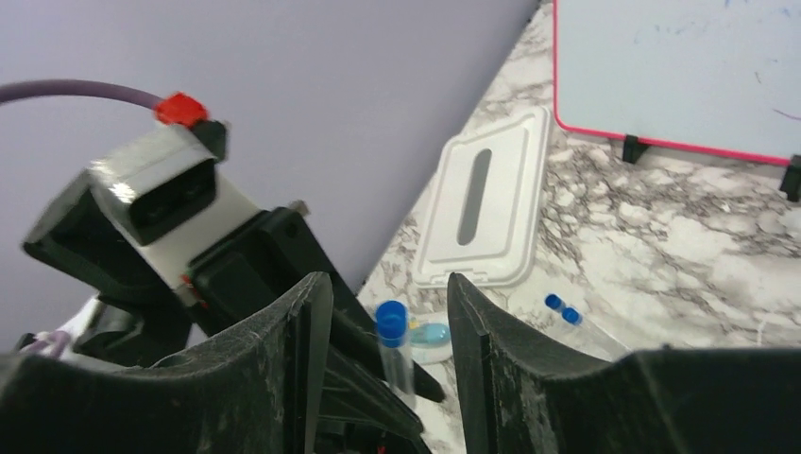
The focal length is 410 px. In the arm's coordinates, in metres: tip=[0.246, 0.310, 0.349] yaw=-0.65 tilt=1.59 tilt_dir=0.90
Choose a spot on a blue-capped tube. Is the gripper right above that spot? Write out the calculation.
Blue-capped tube: pixel (390, 312)
Spot straight below the gripper: (686, 448)
Offset right in the image ≈ -0.014 m
Offset up in the image ≈ -0.001 m
Image right, in the arm's axes = (cos(yaw), sin(yaw)) = (cos(-0.65), sin(-0.65)) = (0.796, -0.605)
Image up, in the arm's axes = (-sin(yaw), cos(yaw)) = (0.605, 0.796)
Move = offset right × image right + offset up × image up = -0.014 × (0.796, -0.605) + (-0.001) × (0.605, 0.796) = (-0.012, 0.008) m
Goal = tip + move = (0.246, 0.310) + (-0.012, 0.008) = (0.234, 0.318) m
Length of the move = √((-0.012)² + 0.008²) = 0.014 m
Lined up (within 0.02 m)? 0.014 < 0.02, so yes
